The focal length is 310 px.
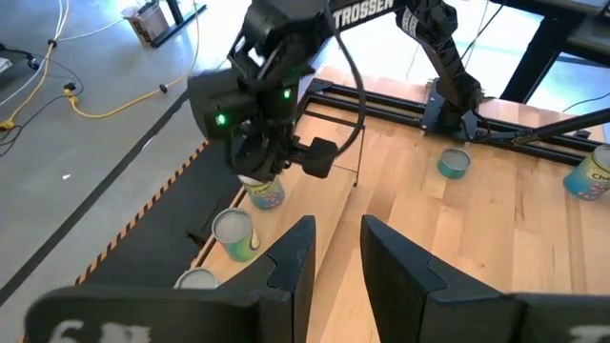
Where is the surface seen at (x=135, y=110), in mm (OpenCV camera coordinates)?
(-1248, -468, 2223)

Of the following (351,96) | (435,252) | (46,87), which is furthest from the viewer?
(46,87)

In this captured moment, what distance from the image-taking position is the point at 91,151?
199.7 cm

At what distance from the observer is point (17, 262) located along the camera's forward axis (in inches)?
61.39

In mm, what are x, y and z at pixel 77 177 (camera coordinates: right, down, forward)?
(-1415, 19, 1877)

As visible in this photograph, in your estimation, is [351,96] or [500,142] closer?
[500,142]

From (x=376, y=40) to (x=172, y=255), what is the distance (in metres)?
2.166

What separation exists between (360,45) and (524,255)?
2248 millimetres

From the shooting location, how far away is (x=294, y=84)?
36.8 centimetres

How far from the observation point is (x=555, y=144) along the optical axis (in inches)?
28.05

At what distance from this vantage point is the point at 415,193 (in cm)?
66.8

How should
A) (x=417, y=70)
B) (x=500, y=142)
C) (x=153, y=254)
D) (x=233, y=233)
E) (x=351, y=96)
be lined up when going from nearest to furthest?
(x=233, y=233), (x=500, y=142), (x=351, y=96), (x=153, y=254), (x=417, y=70)

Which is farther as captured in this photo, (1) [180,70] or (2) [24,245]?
(1) [180,70]

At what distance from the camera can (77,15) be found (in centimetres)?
313.9

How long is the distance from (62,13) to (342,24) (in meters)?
4.130

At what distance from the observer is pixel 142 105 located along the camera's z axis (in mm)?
2256

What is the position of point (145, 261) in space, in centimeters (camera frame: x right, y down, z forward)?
(-79.1, 42.3, 149.0)

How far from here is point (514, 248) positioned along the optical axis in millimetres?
584

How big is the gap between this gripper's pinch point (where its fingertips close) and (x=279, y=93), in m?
0.282

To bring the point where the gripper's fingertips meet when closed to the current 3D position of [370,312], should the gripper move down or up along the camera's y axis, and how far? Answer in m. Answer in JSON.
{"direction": "down", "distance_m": 0.221}

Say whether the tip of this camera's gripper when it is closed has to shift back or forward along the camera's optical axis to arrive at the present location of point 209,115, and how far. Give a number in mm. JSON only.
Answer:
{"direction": "forward", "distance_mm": 225}

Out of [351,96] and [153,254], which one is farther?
[153,254]

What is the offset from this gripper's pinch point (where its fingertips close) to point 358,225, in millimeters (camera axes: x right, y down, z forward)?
(94, 85, 522)

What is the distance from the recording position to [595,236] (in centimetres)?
59.0

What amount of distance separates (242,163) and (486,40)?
2.802 meters

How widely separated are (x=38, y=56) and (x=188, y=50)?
136.0cm

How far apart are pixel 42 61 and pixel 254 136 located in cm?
333.9
